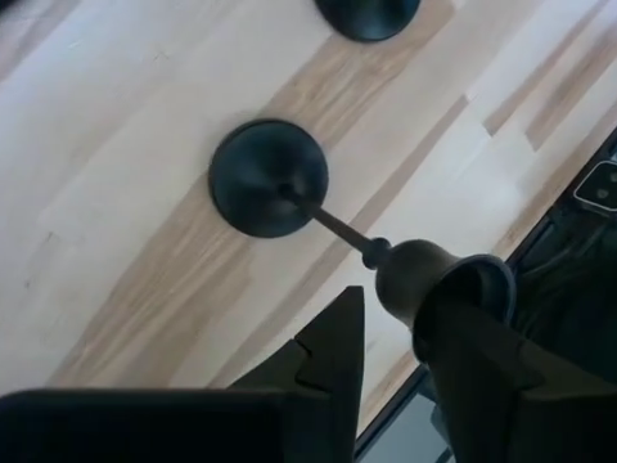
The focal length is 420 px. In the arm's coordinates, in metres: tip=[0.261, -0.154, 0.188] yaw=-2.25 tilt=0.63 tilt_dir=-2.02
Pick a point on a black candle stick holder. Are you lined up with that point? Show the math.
Black candle stick holder: at (369, 19)
Spot straight below the gripper: (397, 308)
Gap right in the picture ≈ 0.083 m, ignoring height (the point only appears left of the landing spot because of the viewpoint)
Gap up in the picture ≈ 0.111 m
Picture right, in the arm's axes = (cos(yaw), sin(yaw)) = (cos(-2.25), sin(-2.25)) = (-0.628, -0.778)
Picture up, in the arm's axes = (-sin(yaw), cos(yaw)) = (0.778, -0.628)
Move = gap right × picture right + gap up × picture up = 0.083 × (-0.628, -0.778) + 0.111 × (0.778, -0.628) = (0.034, -0.134) m
Goal = tip + move = (0.261, -0.154) + (0.034, -0.134) = (0.295, -0.288) m
Length of the move = √(0.034² + (-0.134)²) = 0.138 m
Lined up (within 0.02 m)? 0.138 ≥ 0.02, so no
